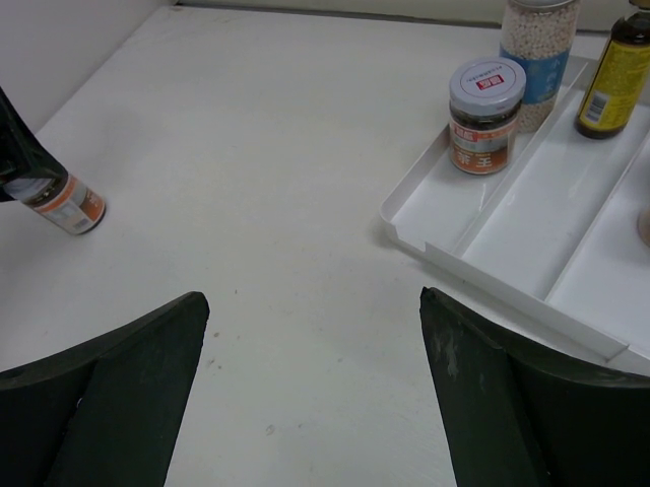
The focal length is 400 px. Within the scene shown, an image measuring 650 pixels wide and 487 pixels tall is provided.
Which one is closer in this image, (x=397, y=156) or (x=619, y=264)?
(x=619, y=264)

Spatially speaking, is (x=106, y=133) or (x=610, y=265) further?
(x=106, y=133)

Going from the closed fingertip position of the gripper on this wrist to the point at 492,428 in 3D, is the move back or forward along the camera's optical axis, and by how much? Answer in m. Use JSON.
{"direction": "back", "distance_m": 0.065}

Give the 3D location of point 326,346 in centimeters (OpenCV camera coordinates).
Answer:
(0.0, 9.1, 36.4)

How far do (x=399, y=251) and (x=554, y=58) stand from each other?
0.700 ft

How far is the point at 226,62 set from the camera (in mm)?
626

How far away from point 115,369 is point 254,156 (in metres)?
0.45

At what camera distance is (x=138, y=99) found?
639mm

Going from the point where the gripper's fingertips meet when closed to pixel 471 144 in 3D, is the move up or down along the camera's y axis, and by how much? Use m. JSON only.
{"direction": "up", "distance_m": 0.113}

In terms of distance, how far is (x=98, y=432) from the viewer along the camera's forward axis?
7.9 cm

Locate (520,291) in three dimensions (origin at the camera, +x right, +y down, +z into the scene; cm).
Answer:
(14.8, 3.5, 30.6)

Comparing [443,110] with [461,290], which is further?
[443,110]

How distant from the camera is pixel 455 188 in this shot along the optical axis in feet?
1.33

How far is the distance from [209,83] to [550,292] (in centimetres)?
54.1

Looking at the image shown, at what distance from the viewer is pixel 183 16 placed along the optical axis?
2.443 feet

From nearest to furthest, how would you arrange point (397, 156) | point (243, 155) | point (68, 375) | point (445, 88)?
point (68, 375) → point (397, 156) → point (445, 88) → point (243, 155)

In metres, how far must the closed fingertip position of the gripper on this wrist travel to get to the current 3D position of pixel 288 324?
0.24

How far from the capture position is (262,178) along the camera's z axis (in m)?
0.48

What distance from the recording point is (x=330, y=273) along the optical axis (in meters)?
0.40

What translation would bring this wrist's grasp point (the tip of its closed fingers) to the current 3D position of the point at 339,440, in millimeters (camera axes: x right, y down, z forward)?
(16, 138, 173)

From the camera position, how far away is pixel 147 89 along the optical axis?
0.65 m

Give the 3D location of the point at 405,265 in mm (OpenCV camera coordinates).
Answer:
(75, 18, 382)

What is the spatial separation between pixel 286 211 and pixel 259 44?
1.102ft

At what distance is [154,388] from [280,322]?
285mm

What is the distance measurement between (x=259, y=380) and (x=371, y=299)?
0.413 ft

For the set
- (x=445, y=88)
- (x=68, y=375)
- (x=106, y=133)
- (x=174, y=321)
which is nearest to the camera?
(x=68, y=375)

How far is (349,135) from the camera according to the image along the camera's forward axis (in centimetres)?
48.2
